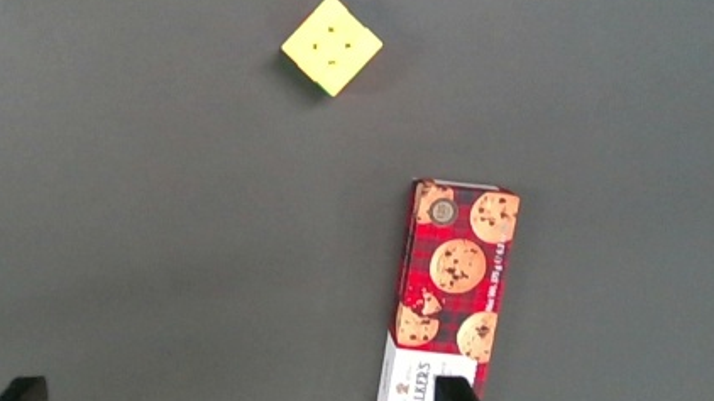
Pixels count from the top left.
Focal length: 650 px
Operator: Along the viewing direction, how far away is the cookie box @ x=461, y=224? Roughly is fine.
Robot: 54 cm
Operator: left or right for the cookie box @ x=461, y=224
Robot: right
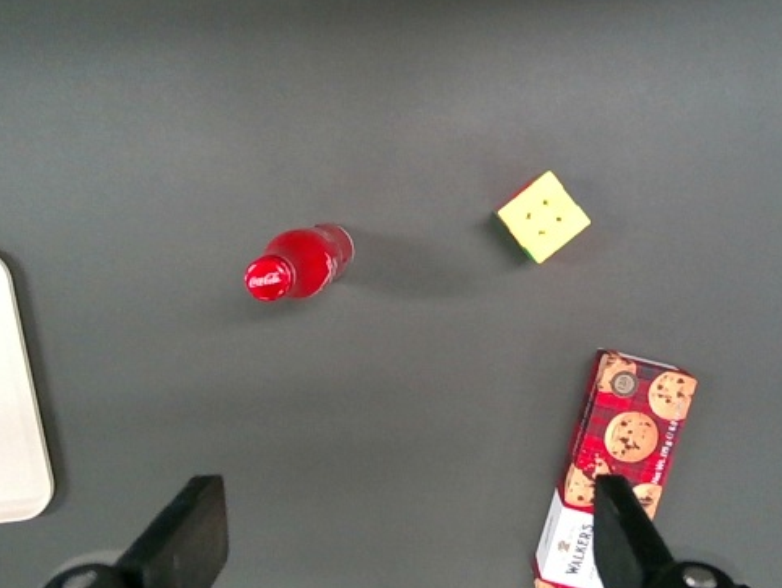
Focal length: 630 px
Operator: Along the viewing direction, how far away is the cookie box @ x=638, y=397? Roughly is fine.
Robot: 55 cm
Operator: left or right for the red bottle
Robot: left
